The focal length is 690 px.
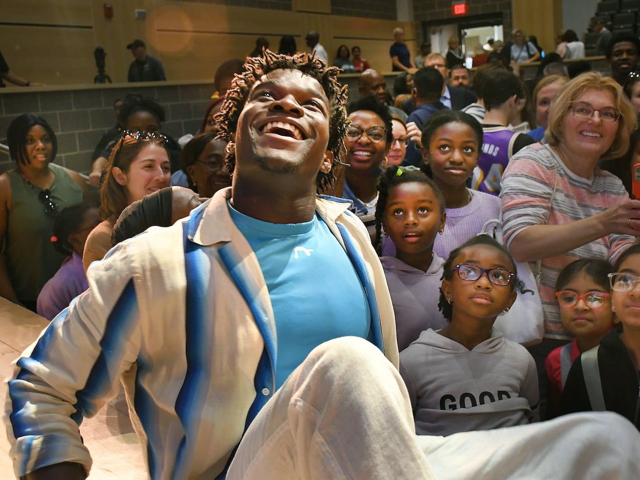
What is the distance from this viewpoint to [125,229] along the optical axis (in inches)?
88.7

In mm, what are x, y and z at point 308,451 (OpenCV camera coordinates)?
(-19, 342, 1110)

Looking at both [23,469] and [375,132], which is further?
[375,132]

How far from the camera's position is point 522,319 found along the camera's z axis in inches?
91.8

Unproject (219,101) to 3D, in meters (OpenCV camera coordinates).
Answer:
(-0.57, -0.79, 3.90)

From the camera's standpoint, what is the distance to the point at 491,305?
226 cm

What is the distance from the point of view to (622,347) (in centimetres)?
204

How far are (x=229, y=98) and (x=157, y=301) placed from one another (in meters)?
0.68

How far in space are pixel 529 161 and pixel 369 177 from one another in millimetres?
781

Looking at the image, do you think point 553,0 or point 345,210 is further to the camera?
point 553,0

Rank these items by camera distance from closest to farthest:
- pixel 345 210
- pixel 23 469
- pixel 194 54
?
pixel 23 469 → pixel 345 210 → pixel 194 54

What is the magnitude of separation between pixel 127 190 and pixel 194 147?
1.22 feet

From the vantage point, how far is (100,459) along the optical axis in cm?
237

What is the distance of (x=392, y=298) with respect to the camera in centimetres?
247

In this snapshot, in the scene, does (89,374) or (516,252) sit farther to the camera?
(516,252)

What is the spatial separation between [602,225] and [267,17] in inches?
461

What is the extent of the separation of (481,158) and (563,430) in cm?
223

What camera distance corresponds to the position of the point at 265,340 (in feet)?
4.54

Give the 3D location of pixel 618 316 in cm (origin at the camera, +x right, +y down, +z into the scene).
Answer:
(92, 24, 211)

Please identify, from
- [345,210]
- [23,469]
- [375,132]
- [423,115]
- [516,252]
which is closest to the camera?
[23,469]

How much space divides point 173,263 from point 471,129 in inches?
75.0

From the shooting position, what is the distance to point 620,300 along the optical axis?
6.86 ft

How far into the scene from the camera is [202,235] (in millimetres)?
1445
